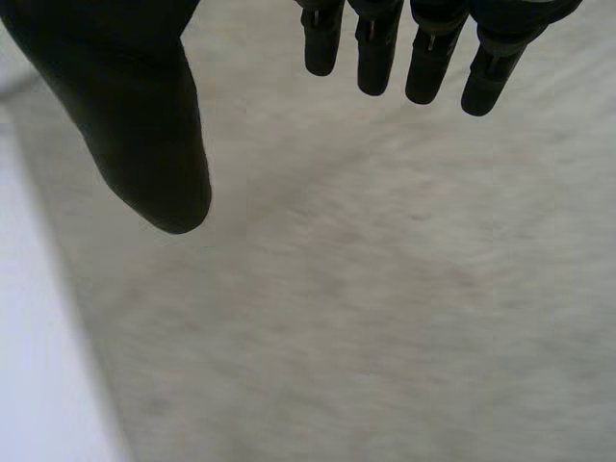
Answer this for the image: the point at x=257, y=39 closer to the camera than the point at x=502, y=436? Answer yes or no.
no
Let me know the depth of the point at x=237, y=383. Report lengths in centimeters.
56
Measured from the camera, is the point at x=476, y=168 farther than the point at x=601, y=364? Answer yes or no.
yes
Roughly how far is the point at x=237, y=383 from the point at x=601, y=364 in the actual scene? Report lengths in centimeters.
51
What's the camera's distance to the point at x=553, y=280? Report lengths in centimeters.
56
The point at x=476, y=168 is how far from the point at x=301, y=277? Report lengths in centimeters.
35
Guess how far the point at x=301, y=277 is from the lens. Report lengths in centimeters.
61
